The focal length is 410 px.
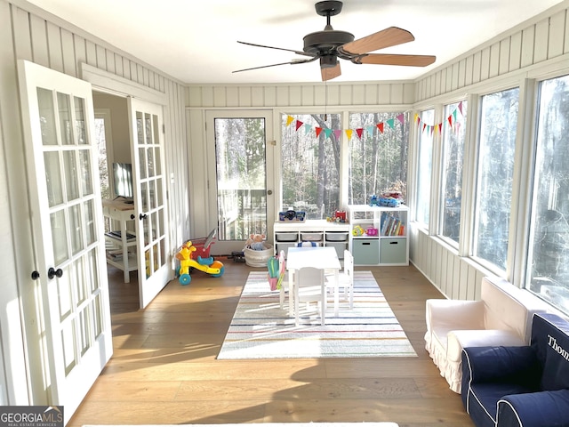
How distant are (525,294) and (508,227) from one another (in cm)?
65

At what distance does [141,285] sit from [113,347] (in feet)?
2.74

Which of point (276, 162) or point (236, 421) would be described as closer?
point (236, 421)

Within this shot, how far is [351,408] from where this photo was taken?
2.64 m

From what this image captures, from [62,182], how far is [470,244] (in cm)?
357

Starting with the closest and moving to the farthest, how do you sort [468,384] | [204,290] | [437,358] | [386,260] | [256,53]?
[468,384] → [437,358] → [256,53] → [204,290] → [386,260]

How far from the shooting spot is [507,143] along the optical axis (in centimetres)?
342

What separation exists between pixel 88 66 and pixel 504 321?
351 centimetres

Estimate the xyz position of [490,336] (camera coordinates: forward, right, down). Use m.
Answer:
(2.62, 1.30, 0.78)

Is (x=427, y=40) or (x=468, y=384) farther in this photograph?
(x=427, y=40)

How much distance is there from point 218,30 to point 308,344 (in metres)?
2.59

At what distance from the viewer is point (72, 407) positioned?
260 centimetres

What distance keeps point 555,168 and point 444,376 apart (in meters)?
1.63

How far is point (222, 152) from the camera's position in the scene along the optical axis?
20.0ft

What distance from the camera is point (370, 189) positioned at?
6.03 m

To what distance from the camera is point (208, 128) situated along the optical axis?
5988 mm

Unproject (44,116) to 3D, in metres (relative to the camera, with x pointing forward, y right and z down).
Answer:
(2.42, -1.40, -0.56)

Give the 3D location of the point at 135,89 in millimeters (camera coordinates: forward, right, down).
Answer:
(4020, -1446, -1205)

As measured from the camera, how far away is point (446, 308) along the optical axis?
10.4 ft

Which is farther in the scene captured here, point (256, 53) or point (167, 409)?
point (256, 53)

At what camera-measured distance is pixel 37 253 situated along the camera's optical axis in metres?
2.27

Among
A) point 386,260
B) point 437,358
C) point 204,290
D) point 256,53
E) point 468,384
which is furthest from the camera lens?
point 386,260

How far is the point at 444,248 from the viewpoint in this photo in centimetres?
458
